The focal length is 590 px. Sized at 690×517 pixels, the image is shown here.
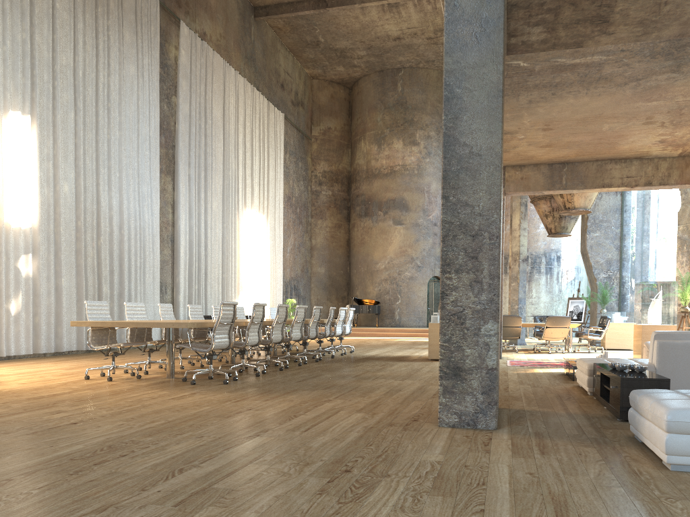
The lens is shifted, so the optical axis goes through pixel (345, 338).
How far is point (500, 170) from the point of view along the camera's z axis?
4426 millimetres

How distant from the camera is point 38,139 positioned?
1101 centimetres

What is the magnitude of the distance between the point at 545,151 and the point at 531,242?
47.1 feet

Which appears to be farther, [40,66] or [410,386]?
[40,66]

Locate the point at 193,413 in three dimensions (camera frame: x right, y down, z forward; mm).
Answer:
(-1313, 650, 5118)

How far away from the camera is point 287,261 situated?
954 inches

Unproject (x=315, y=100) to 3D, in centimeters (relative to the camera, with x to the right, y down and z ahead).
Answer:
(-133, -1083, 2694)

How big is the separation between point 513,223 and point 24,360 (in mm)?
13475

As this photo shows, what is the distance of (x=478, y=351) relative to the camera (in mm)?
4515

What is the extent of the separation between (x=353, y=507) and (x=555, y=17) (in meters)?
4.26

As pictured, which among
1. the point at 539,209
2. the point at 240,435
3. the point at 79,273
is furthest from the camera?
the point at 539,209

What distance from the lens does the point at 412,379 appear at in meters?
8.02

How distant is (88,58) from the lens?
12.3 meters

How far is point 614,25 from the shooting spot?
4.86m

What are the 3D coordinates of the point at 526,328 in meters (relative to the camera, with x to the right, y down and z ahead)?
(7.55, -0.43, 24.61)

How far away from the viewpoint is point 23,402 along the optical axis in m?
5.69

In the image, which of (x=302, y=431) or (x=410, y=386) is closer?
(x=302, y=431)

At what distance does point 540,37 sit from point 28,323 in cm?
975

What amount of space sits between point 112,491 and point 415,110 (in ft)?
83.4

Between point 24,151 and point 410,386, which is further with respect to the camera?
point 24,151

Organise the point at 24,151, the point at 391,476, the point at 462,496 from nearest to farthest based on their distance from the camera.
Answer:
the point at 462,496 < the point at 391,476 < the point at 24,151

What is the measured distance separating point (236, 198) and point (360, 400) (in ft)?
47.7

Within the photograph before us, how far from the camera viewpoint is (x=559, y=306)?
80.6 ft
